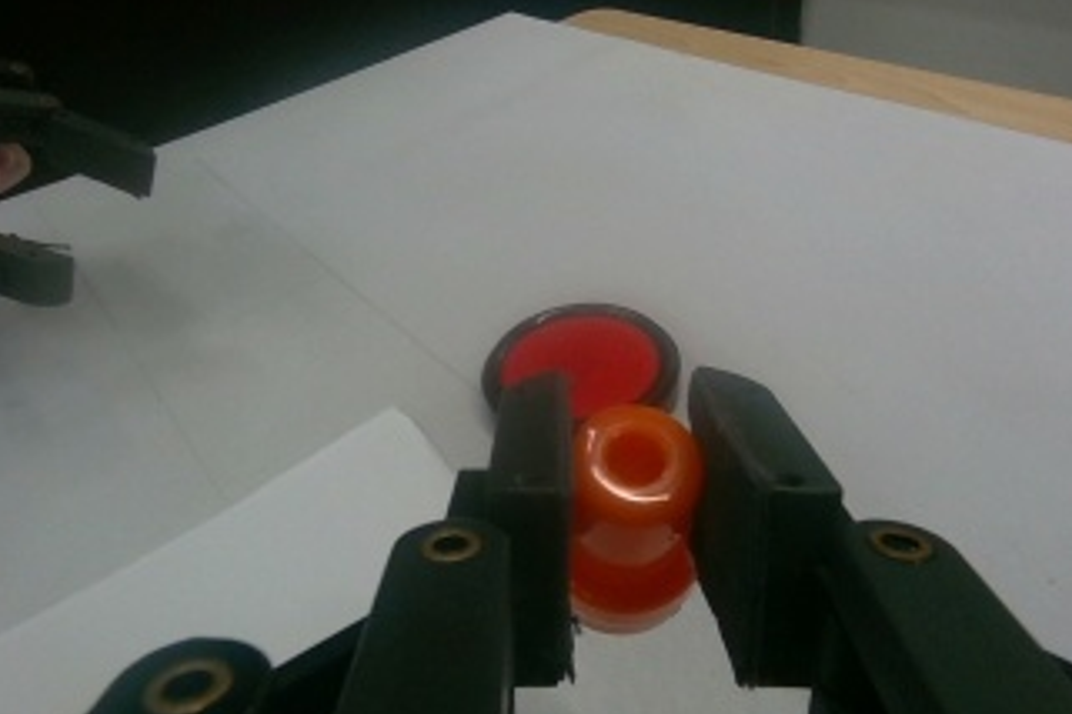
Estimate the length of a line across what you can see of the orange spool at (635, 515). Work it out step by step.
Actual span ≈ 2.9 cm
Endpoints: (632, 629), (639, 409)
Span in the image = √((639 - 632)² + (629 - 409)²) = 220 px
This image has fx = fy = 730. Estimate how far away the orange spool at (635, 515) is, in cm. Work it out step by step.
Depth = focal length · actual span / span in the image = 730 · 2.9 / 220 = 9.6 cm
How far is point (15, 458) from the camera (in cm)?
27.5
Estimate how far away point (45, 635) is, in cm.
21.3
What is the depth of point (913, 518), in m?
0.205
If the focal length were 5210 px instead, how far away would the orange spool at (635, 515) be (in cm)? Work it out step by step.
Depth = focal length · actual span / span in the image = 5210 · 2.9 / 220 = 68.7 cm
